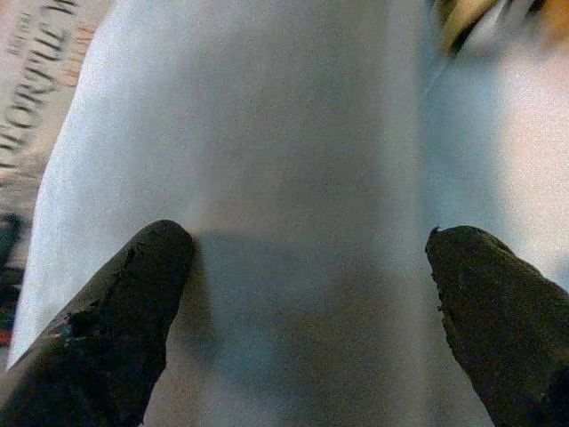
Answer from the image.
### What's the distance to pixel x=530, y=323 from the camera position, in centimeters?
Pixel x=530, y=323 sits about 6.2 cm away.

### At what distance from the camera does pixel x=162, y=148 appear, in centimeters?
The camera is 12.8 cm from pixel x=162, y=148.

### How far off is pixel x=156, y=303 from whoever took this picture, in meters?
Its depth is about 0.077 m.

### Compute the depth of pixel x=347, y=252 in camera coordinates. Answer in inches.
Somewhere near 3.8 in.

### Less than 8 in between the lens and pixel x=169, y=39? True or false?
true

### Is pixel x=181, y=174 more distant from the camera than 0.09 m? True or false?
true

